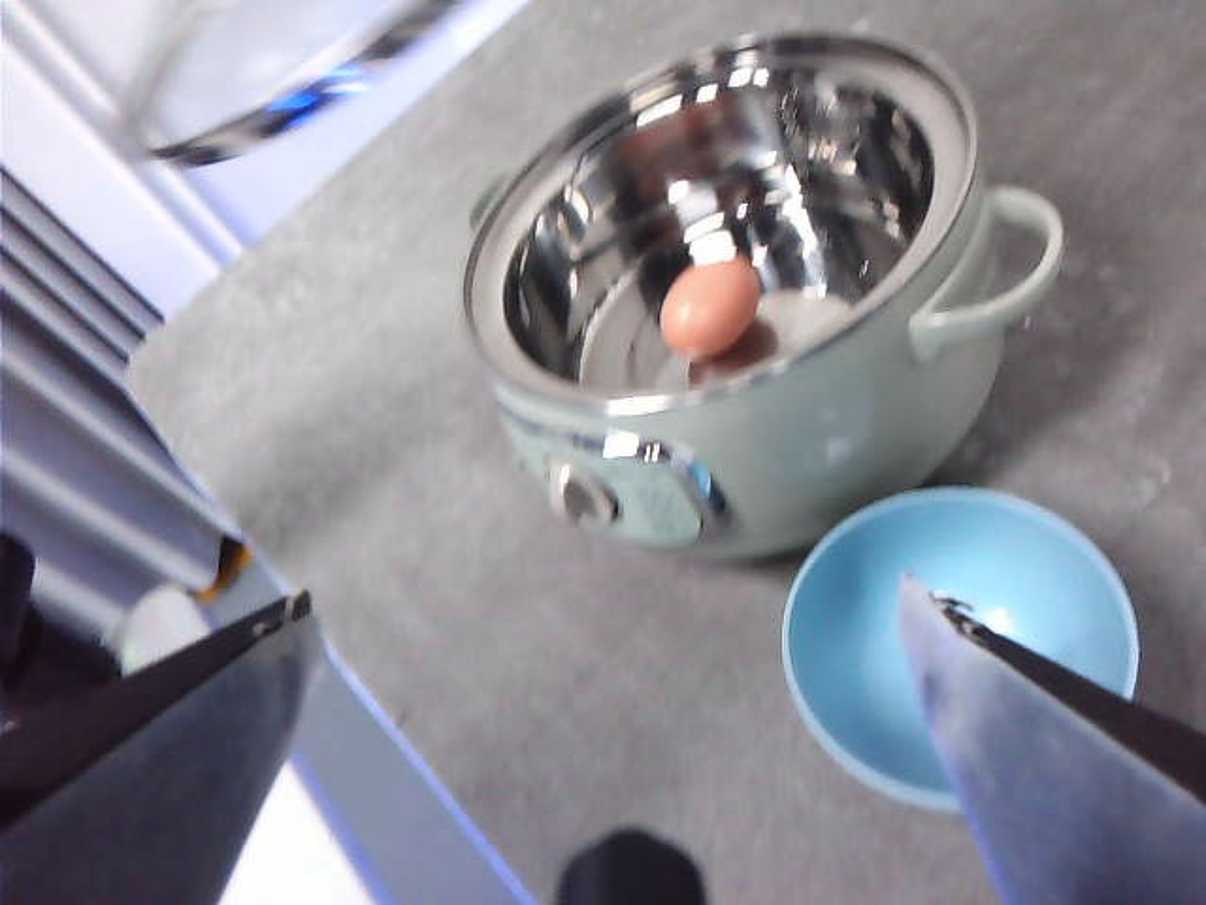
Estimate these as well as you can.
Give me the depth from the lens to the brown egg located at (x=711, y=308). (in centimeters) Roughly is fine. 42 cm
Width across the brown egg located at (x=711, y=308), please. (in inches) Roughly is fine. 2 in
